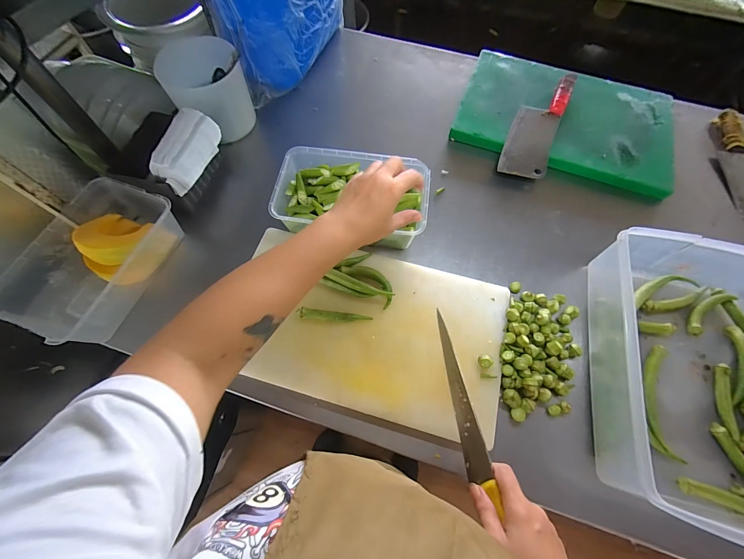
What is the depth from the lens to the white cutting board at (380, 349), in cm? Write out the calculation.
Opposite edges: (243, 367), (496, 434)
Real span across the line of sight ≈ 39.5 cm
Span in the image = sqrt((496 - 243)^2 + (434 - 367)^2) = 262 px
Focal length ≈ 310 px
Depth = focal length * real span / span in the image = 310 * 39.5 / 262 = 46.7 cm
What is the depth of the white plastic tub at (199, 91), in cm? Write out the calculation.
Opposite edges: (186, 38), (227, 143)
Real span across the line of sight ≈ 22.0 cm
Span in the image = sqrt((227 - 186)^2 + (143 - 38)^2) = 113 px
Depth = focal length * real span / span in the image = 310 * 22.0 / 113 = 60.4 cm
